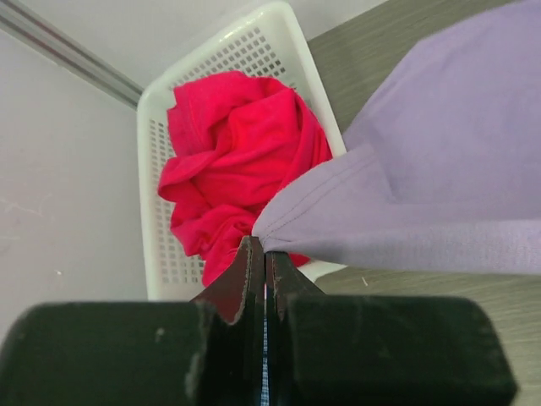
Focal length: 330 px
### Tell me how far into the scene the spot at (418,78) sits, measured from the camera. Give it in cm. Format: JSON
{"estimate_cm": 37.4}

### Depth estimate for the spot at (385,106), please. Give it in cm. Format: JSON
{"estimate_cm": 38.2}

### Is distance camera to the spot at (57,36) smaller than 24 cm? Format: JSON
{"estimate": false}

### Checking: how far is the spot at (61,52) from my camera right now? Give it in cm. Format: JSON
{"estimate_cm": 45.0}

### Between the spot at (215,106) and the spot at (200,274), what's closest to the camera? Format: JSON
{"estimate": "spot at (215,106)"}

